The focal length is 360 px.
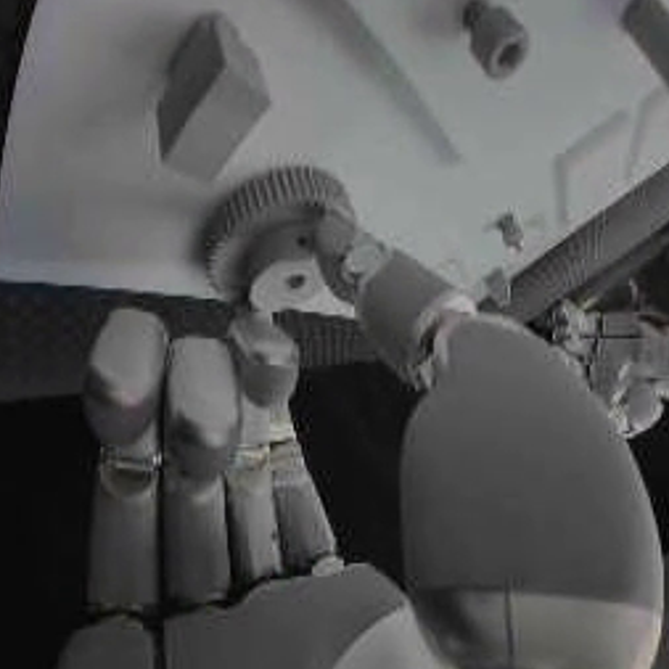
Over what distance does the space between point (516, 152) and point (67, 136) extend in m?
0.182

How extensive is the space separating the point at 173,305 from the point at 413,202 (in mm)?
120

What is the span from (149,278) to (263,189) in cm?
5.8

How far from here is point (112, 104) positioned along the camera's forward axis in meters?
0.071

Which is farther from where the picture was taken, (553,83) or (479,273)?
(479,273)

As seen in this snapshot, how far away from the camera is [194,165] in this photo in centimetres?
6.7

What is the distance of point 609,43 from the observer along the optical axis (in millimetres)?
91

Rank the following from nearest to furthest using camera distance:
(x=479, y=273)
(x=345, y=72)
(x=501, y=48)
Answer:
(x=501, y=48)
(x=345, y=72)
(x=479, y=273)

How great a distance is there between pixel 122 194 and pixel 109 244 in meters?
0.021

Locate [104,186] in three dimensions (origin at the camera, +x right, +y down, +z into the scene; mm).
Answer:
(-67, -35, 88)

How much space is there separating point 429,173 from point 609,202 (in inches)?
10.16

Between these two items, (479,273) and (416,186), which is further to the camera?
(479,273)

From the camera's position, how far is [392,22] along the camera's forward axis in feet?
0.229

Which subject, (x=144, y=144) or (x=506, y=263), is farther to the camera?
(x=506, y=263)

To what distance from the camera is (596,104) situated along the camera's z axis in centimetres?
13.5

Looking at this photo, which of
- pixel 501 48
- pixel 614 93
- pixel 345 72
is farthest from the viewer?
pixel 614 93

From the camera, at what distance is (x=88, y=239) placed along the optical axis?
3.96 inches

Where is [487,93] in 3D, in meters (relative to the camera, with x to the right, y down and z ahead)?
(0.049, -0.063, 0.100)

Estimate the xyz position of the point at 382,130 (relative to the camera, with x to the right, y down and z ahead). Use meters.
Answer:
(0.016, -0.058, 0.118)

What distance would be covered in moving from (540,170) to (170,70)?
194 millimetres

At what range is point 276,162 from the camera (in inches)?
4.42

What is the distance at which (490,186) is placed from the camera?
17.8cm

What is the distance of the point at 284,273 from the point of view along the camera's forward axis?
5.06 inches
